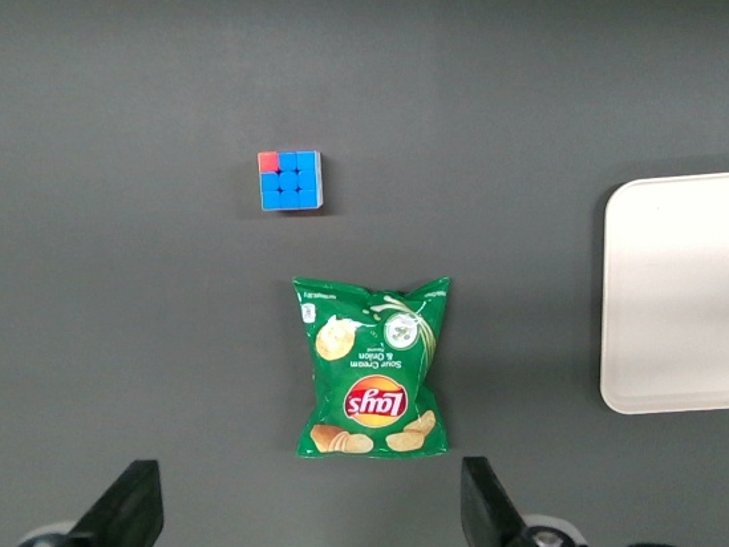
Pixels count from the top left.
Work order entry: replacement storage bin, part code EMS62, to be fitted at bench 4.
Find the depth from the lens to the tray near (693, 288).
56.9 centimeters.

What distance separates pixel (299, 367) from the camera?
58.3 centimeters.

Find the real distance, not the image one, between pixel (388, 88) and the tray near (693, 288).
39.2 centimeters.

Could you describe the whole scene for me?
A plain dark grey surface holds a mostly blue-faced puzzle cube and, below it, a green bag of Lay's Sour Cream & Onion chips that appears upside down. A pale tray with rounded corners is partly in view on the right. Two dark gripper fingers reach in from the bottom edge.

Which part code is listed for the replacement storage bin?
The part code listed is EMS62.

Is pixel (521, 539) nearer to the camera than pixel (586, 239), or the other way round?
Pixel (521, 539).

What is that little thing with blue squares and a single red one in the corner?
A puzzle cube

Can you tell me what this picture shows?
It shows a puzzle cube, a green bag of Lay's chips and a pale tray on a dark grey surface, with two black gripper fingers at the bottom edge.

